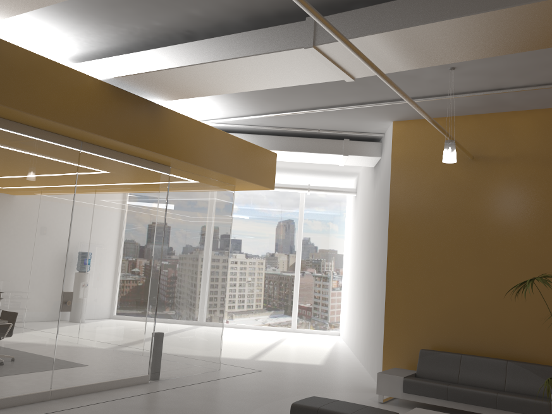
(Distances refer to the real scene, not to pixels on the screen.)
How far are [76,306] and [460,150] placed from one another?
622cm

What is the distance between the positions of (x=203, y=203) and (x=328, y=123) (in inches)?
106

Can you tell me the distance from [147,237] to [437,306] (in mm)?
4630

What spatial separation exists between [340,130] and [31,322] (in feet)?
20.6

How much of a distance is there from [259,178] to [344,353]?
5.48 metres

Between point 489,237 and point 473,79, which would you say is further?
point 489,237

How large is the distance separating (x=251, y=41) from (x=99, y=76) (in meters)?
2.37

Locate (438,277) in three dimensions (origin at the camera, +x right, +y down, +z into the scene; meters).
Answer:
(2.59, 1.12, 8.94)

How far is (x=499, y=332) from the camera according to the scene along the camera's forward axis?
27.4 ft

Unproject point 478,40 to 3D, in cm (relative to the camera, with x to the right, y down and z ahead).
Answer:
(191, -157, 525)

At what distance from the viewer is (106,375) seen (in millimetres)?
7761

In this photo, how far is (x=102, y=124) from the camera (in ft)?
23.1

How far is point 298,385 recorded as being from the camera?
8999 millimetres

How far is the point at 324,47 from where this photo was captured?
18.3ft

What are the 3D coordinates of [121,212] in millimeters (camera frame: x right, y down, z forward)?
(-2191, 79, 7986)

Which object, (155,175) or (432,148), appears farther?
(432,148)

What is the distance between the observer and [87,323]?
24.6 feet

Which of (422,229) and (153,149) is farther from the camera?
(422,229)

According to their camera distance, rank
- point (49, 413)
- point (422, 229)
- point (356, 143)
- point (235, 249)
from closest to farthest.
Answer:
point (49, 413) → point (422, 229) → point (356, 143) → point (235, 249)

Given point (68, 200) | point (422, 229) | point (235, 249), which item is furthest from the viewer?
point (235, 249)

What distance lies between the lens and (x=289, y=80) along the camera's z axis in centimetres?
663

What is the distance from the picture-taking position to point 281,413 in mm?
7137

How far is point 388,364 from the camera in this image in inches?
361
